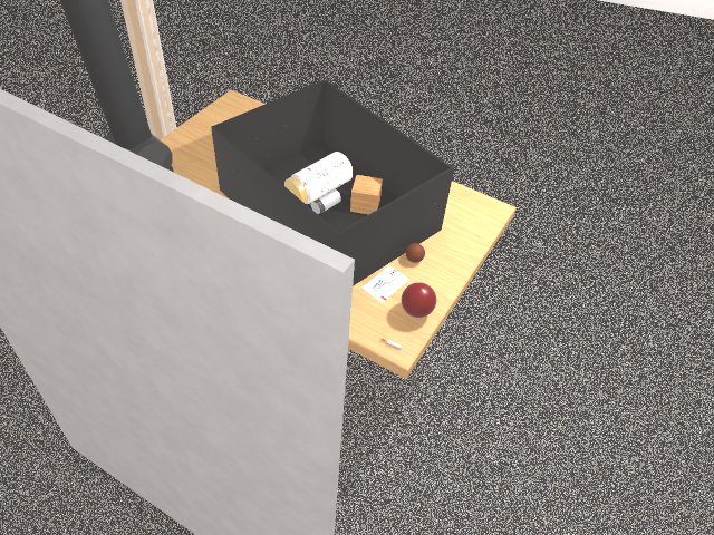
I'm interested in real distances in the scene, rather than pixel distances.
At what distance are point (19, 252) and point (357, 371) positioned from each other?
1176 millimetres

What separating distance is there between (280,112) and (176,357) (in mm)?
672

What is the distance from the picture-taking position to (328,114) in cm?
149.0

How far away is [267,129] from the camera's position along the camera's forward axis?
141.0cm

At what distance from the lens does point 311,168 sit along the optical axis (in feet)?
4.405

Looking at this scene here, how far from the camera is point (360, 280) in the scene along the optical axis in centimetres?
126.8

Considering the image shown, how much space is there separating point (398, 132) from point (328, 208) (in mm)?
227

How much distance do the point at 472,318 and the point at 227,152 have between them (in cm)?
116.0

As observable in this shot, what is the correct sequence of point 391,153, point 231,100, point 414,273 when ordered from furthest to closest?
point 231,100 > point 391,153 > point 414,273

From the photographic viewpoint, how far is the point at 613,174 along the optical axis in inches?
107.76

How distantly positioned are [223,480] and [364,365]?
860mm

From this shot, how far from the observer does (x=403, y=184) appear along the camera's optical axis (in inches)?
55.04

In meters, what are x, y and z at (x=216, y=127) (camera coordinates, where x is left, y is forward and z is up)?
(0.286, 1.308, 0.286)

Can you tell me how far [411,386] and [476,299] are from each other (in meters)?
0.437

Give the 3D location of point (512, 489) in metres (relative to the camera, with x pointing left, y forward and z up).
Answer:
(-0.430, 1.768, -0.615)

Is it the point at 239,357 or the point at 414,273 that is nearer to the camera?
the point at 239,357

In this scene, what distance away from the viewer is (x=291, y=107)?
4.660 feet

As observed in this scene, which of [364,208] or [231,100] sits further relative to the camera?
[231,100]

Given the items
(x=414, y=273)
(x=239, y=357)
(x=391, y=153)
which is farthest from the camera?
(x=391, y=153)

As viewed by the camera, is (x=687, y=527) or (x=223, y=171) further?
(x=687, y=527)

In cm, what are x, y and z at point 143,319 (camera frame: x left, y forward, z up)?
(30.6, 91.5, -7.4)

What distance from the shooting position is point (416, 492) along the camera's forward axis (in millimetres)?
1749

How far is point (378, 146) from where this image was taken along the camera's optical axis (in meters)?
1.401
